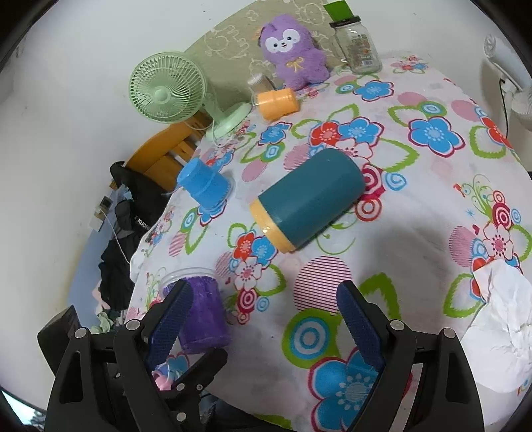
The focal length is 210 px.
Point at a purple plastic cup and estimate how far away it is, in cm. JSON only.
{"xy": [203, 330], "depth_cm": 16.7}
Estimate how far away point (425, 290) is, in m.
0.121
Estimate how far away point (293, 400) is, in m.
0.131
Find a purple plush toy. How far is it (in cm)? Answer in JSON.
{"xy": [302, 54], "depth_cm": 34.8}
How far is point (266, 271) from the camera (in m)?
0.223
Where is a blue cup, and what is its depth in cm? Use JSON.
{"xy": [205, 185], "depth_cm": 31.3}
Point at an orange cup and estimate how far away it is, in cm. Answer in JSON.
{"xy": [276, 104], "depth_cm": 35.5}
